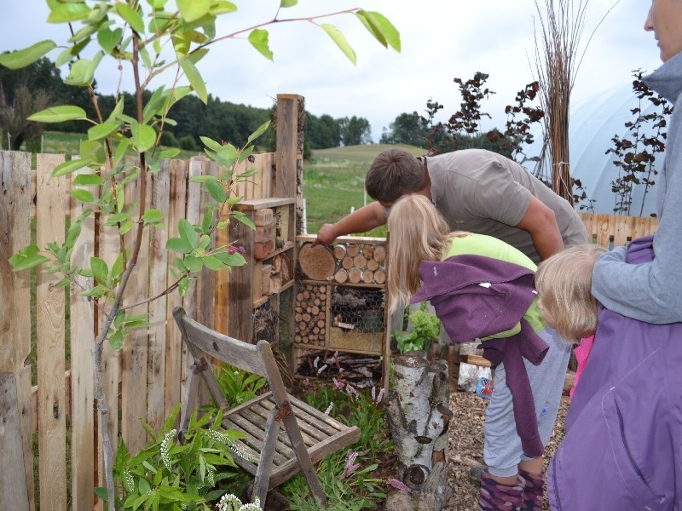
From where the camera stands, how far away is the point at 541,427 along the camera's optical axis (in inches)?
112

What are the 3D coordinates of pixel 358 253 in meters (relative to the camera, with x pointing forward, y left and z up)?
(4.42, -0.13, 0.02)

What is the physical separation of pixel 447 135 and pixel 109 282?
5.16m

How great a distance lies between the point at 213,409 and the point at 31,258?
5.31ft

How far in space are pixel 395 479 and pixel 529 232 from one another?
152cm

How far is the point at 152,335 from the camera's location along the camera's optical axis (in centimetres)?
300

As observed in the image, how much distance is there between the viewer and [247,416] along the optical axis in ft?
10.3

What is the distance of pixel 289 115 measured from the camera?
4168 millimetres

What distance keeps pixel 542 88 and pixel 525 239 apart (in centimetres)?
268

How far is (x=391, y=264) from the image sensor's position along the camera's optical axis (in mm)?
2551

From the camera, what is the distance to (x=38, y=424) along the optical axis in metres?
2.41

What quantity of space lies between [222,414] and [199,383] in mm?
270

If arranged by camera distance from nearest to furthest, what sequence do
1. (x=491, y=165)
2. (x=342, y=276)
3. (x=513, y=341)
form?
1. (x=513, y=341)
2. (x=491, y=165)
3. (x=342, y=276)

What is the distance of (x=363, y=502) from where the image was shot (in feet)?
10.2

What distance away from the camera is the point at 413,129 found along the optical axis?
7.16m

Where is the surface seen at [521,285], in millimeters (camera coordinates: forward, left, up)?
(2357, -717, -120)

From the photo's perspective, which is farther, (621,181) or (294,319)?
(621,181)

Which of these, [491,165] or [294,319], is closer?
[491,165]

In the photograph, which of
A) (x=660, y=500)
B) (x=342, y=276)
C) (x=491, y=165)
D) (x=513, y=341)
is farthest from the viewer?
(x=342, y=276)

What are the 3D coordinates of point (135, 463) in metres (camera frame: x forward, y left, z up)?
(2.48, 0.86, -0.87)

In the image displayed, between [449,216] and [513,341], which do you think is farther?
[449,216]

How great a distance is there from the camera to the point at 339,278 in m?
4.45

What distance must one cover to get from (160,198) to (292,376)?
6.98ft
